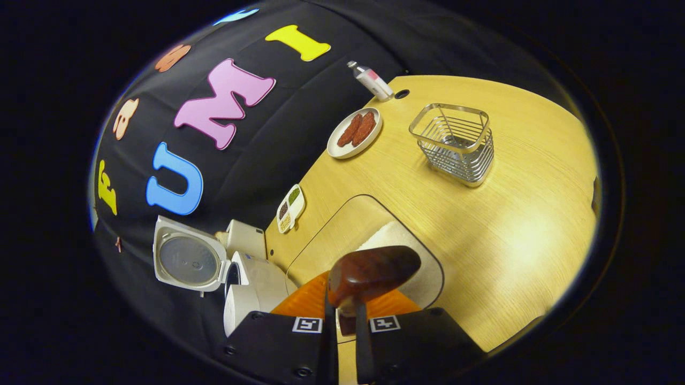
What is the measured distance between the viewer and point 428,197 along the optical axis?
0.25 metres

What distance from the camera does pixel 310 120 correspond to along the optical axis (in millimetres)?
596

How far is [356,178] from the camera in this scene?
401 millimetres

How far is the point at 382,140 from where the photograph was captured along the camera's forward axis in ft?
1.30

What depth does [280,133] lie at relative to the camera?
0.57 m

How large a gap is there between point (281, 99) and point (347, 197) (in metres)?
0.49

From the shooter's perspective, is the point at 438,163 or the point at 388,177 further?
the point at 388,177

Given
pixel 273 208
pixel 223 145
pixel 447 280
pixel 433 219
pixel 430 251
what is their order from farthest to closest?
1. pixel 273 208
2. pixel 223 145
3. pixel 433 219
4. pixel 430 251
5. pixel 447 280

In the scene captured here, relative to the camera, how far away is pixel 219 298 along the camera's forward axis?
549 mm

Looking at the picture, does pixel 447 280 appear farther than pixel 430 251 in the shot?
No

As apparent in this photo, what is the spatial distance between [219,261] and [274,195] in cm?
40.0

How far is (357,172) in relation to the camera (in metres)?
0.41

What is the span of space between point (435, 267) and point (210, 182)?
760 mm

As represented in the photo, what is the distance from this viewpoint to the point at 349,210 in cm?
36.5

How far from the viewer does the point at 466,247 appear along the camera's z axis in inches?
6.52

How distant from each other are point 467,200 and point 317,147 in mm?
599

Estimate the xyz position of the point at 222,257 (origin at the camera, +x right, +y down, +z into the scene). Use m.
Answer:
(-0.336, 0.189, 0.357)

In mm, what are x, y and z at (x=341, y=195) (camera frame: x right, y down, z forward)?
(-5, -5, 412)

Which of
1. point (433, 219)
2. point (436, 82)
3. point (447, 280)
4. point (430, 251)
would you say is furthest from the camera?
point (436, 82)

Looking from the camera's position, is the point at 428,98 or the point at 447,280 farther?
the point at 428,98

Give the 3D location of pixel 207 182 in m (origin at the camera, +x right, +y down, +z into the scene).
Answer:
(-0.545, -0.068, 0.521)

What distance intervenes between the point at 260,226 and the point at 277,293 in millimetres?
557

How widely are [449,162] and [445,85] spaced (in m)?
0.34
